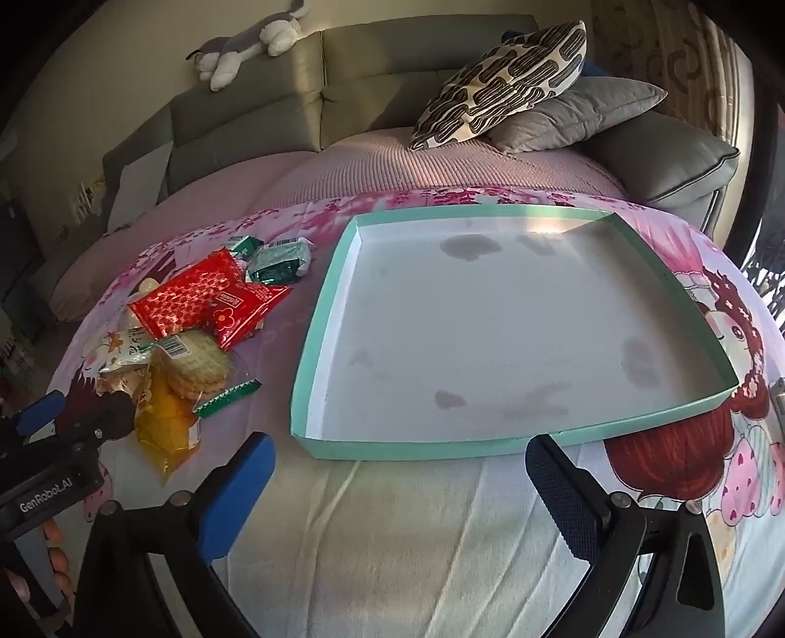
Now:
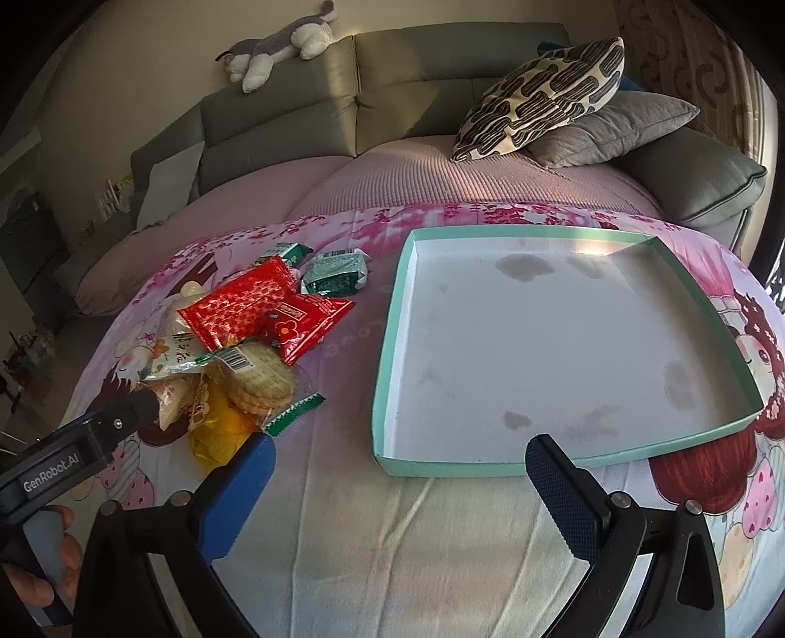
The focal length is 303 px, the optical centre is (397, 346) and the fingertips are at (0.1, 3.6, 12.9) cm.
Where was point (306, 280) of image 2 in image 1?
[250, 270]
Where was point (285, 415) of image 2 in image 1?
[218, 400]
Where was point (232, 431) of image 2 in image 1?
[170, 415]
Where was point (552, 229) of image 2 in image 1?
[501, 208]
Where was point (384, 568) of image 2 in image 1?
[311, 554]
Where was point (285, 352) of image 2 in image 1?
[221, 339]
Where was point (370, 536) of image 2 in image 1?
[297, 520]
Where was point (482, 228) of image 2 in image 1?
[427, 210]
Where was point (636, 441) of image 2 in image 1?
[587, 420]
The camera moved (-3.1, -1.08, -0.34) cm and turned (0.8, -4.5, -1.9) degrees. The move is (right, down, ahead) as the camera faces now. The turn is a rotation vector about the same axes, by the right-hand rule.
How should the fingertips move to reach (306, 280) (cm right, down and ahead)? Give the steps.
Match in image 1: (250, 270)
Lens distortion: too large to triangulate
Estimated depth ≈ 27.4 cm
Right of the camera ≈ -8.7 cm
Down from the camera ≈ -6.3 cm
From the fingertips = (right, down, depth) - fingertips = (-8.7, -6.3, 27.4) - (0.1, 3.6, 12.9) = (-8.8, -9.9, 14.5) cm
Is that point where the fingertips would close? no
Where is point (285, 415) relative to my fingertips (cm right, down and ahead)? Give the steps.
Match in image 1: (218, 400)
Lens distortion: too large to triangulate
Estimated depth ≈ 18.3 cm
Right of the camera ≈ -7.3 cm
Down from the camera ≈ 4.5 cm
From the fingertips = (right, down, depth) - fingertips = (-7.3, 4.5, 18.3) - (0.1, 3.6, 12.9) = (-7.4, 0.9, 5.4) cm
Is that point where the fingertips would close? no
